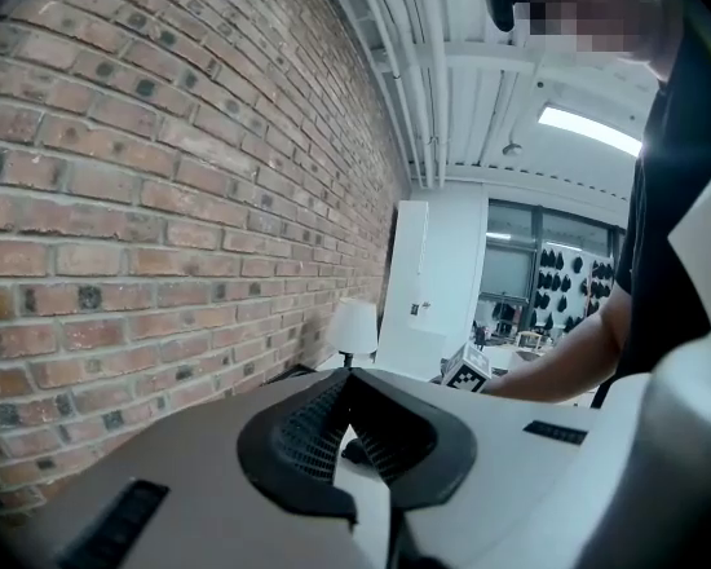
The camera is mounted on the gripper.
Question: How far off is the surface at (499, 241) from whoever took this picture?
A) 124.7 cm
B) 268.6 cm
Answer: B

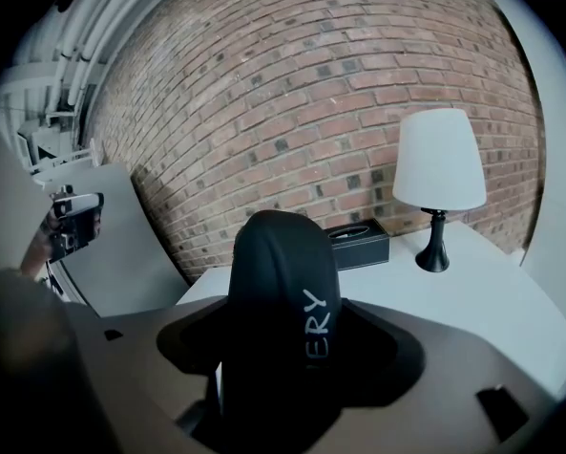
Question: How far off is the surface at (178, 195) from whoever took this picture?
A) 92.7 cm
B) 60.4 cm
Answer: B

